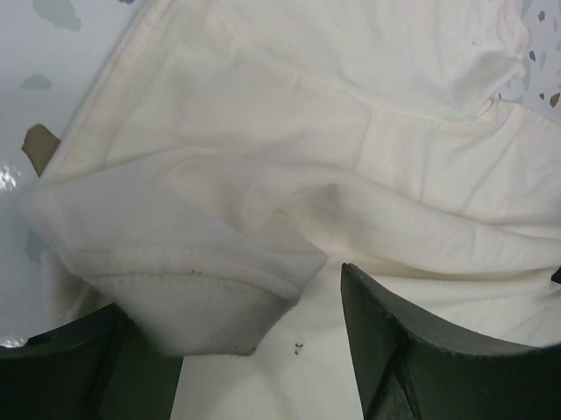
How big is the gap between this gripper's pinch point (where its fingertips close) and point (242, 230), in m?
0.02

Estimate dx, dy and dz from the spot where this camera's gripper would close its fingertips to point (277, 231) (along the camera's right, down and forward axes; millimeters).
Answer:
(4, -15, 18)

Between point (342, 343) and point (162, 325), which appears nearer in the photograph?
point (162, 325)

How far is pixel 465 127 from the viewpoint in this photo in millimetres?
239

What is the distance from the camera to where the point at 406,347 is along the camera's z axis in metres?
0.07

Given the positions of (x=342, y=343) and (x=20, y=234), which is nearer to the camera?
(x=20, y=234)

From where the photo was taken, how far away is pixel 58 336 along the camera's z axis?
0.07 metres

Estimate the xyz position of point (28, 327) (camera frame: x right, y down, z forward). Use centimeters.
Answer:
(-9.4, 4.2, 12.3)

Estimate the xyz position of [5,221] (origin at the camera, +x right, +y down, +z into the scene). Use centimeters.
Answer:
(-9.6, 0.3, 11.6)

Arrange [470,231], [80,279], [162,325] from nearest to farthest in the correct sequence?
1. [162,325]
2. [80,279]
3. [470,231]

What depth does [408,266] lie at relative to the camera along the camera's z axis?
22.1cm

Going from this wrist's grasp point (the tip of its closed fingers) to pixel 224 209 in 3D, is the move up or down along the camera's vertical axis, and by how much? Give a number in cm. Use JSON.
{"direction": "up", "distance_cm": 2.6}

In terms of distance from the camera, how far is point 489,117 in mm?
251

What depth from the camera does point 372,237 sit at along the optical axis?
196 mm

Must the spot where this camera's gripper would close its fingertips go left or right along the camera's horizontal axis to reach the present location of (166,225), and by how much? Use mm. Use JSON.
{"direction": "left", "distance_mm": 35}

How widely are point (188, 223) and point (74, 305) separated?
5.2 cm

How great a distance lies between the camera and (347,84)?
18.4cm

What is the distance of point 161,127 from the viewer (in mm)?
138

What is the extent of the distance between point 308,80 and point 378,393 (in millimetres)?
142

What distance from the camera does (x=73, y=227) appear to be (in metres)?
0.11

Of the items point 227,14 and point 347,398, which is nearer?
point 227,14

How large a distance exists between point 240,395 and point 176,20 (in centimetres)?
17.6

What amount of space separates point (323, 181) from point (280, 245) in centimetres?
3.8

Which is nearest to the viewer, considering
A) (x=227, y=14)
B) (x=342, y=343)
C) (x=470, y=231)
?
(x=227, y=14)

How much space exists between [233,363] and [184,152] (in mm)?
105

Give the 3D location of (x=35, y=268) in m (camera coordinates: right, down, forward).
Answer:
(-0.090, 0.020, 0.122)
